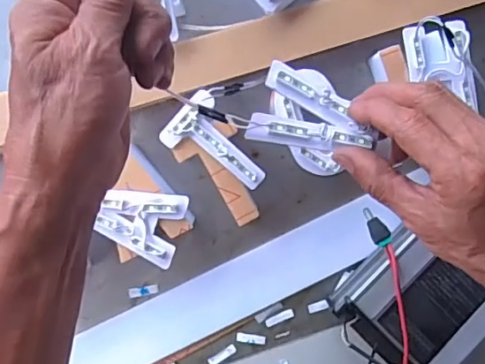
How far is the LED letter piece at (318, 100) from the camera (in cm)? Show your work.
Opposite edges: (272, 62), (373, 147)
Actual span ≈ 8.3 cm
Span in the image = √((373 - 272)² + (147 - 62)²) = 132 px
Focal length ≈ 540 px
Distance from the camera = focal length × actual span / span in the image = 540 × 8.3 / 132 = 34.0 cm
